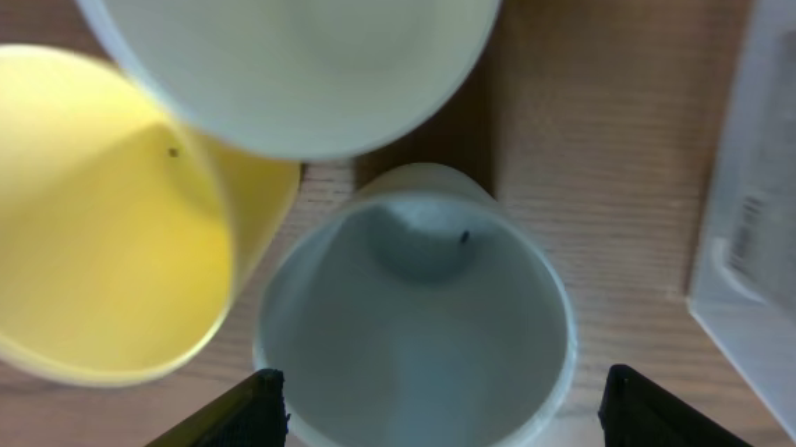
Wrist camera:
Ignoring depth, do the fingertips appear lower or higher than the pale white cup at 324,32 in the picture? In the picture, the fingertips appear lower than the pale white cup at 324,32.
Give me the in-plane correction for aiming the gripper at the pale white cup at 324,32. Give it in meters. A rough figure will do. 0.04 m to the left and 0.06 m up to line up with the pale white cup at 324,32.
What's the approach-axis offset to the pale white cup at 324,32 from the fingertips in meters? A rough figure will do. I'd say 0.10 m.
